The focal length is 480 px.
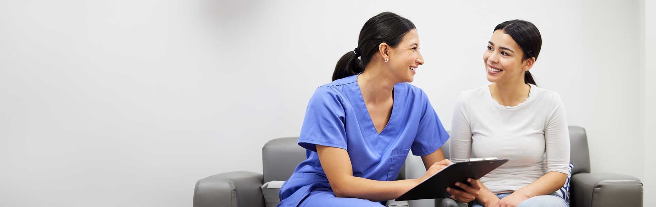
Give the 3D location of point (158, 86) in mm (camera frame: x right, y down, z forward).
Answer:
(-898, -91, 2561)

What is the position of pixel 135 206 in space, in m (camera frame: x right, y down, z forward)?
(-1.05, 0.56, 2.62)

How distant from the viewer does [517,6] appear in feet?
7.84

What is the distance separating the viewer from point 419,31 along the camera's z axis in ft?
8.02

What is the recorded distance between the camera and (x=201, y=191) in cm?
195

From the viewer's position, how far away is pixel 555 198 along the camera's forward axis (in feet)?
5.35

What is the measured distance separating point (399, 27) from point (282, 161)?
36.6 inches

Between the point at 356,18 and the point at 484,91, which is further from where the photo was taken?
the point at 356,18

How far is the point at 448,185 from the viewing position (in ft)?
5.11

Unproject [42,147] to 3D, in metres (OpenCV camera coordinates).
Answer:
(-1.53, 0.23, 2.58)

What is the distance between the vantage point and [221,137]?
8.46 feet

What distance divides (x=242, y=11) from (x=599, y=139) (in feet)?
6.28

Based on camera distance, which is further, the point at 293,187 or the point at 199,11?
the point at 199,11

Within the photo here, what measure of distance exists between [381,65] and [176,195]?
1.50m

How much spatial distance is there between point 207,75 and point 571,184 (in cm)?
182

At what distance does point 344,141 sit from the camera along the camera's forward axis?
5.24 feet

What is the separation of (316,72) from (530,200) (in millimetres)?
1279

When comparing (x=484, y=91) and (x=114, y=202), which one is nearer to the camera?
(x=484, y=91)

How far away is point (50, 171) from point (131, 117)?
20.7 inches

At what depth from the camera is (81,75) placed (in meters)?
2.57

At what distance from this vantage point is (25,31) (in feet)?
8.36
